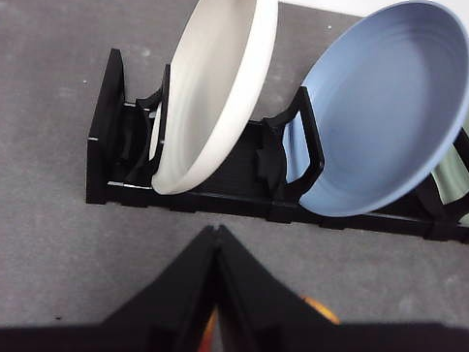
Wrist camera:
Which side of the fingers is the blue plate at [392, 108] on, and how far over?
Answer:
0.154 m to the right
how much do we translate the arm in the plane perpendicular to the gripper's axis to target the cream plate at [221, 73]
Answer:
0.005 m to the right; 0.004 m up
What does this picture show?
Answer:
It shows a black rack on a grey surface holding a cream plate and a blue plate, with a dark gripper at the bottom of the view.
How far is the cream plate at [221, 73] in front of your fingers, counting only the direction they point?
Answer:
0.257 m
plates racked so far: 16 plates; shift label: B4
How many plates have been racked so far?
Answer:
So far, 16 plates have been racked.
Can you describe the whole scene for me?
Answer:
A black dish rack sits on a grey surface, holding a cream plate and a blue plate at a tilt, with something pale green partly visible at the right edge. At the bottom, blurry dark gripper fingers reach into view, with bits of orange showing near them.
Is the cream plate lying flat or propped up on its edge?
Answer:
The cream plate is propped up on its edge, leaning at a tilt in the rack.
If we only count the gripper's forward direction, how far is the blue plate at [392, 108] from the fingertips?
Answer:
0.268 m
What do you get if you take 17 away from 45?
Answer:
Taking 17 away from 45 leaves 28.
